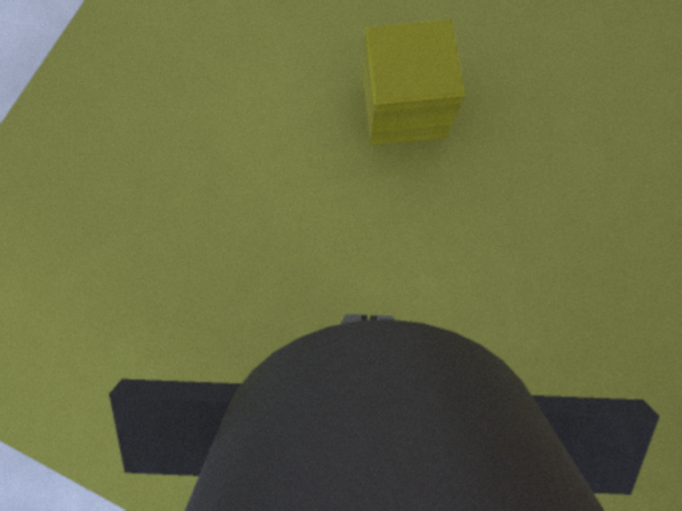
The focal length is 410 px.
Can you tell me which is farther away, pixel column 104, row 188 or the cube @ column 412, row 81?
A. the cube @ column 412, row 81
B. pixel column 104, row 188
B. pixel column 104, row 188
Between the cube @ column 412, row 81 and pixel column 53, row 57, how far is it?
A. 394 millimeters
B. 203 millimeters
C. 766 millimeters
B. 203 millimeters
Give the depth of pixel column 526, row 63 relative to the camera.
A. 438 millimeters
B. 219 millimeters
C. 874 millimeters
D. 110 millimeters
B. 219 millimeters
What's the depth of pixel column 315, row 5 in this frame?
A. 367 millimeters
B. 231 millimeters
B. 231 millimeters
